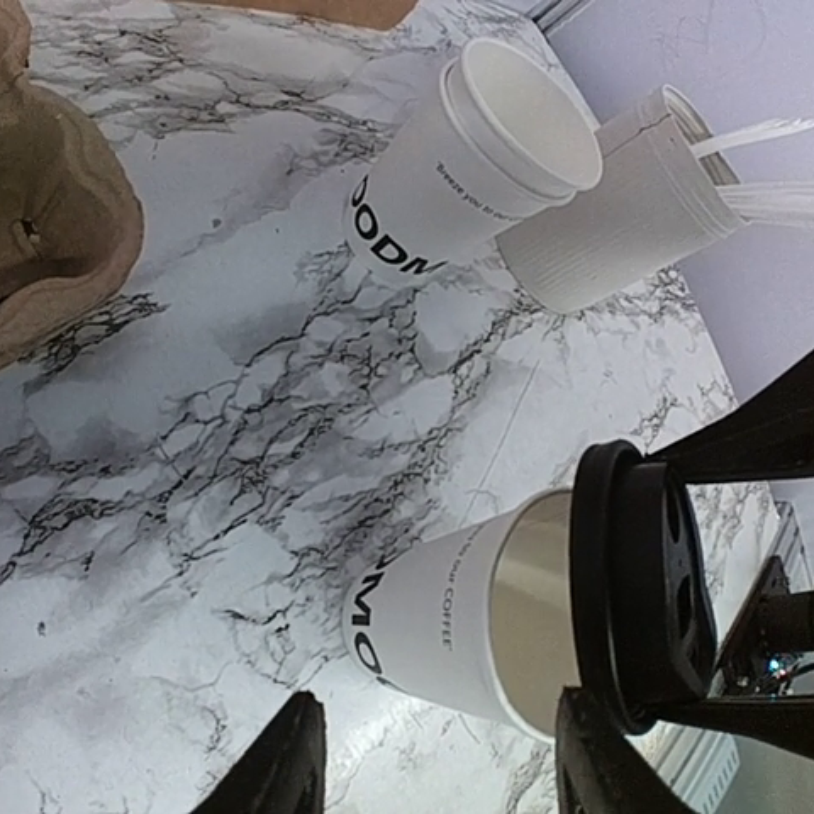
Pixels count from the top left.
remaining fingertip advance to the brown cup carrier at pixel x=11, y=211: 13.7cm.
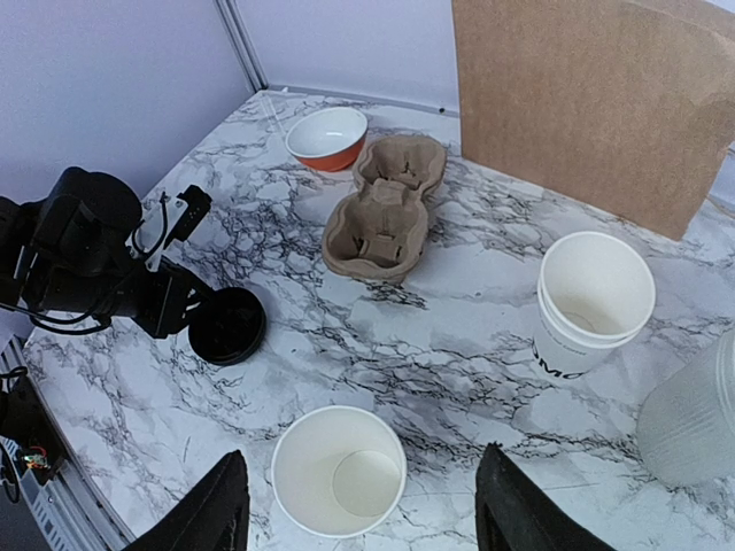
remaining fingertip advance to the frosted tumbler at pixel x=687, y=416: 7.2cm.
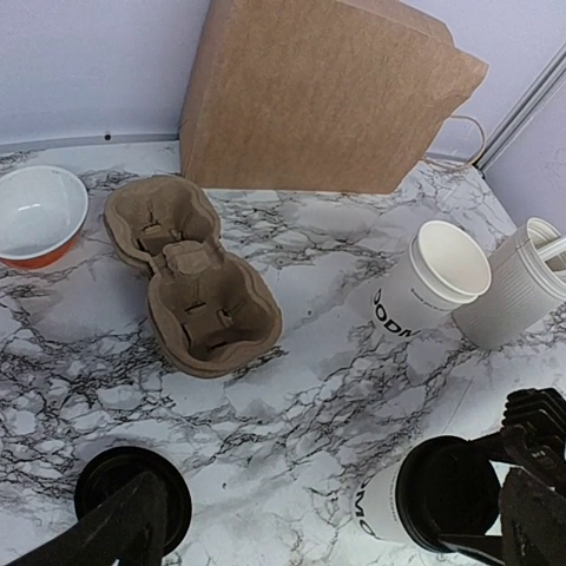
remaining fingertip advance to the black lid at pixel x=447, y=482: 10.5cm.
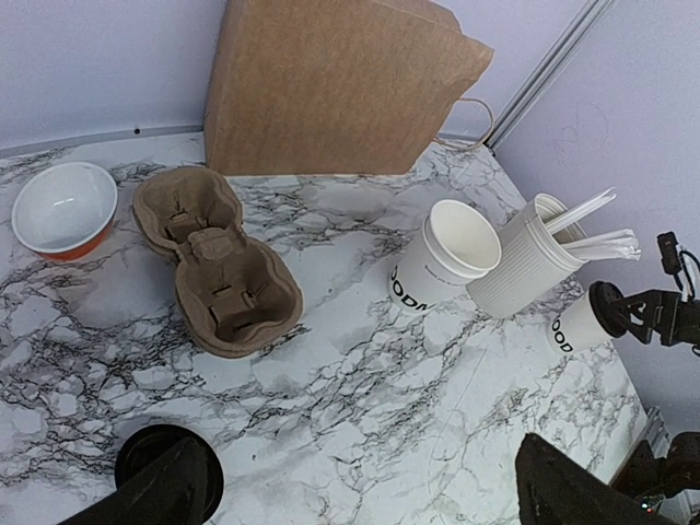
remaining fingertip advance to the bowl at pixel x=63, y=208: 24.3cm.
